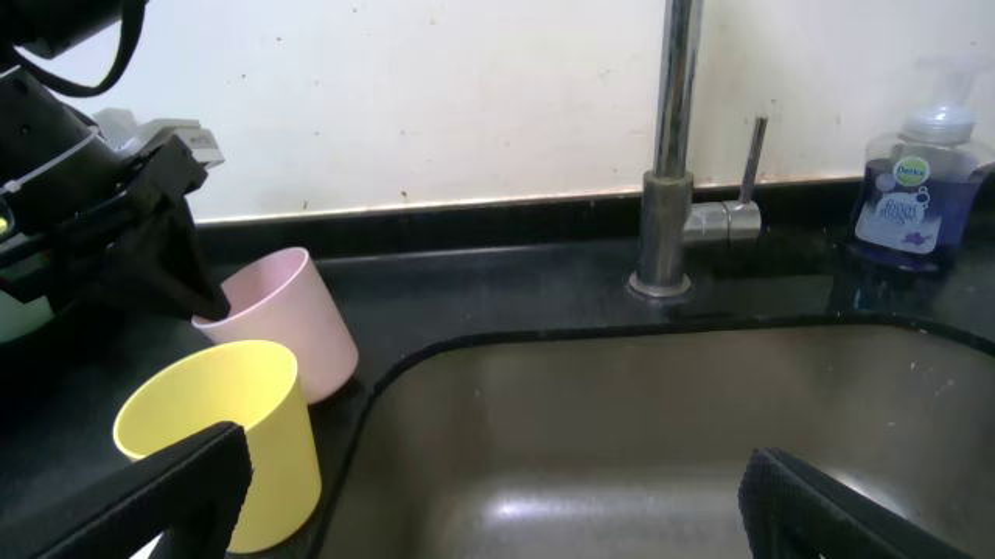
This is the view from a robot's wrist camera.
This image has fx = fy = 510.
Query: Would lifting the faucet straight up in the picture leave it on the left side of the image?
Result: No
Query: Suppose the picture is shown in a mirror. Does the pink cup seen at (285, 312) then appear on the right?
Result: Yes
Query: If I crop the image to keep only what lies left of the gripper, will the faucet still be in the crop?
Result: No
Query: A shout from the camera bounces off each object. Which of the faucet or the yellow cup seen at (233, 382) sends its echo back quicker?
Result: The yellow cup
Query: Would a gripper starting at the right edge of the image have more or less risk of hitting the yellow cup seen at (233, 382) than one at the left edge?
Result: Less
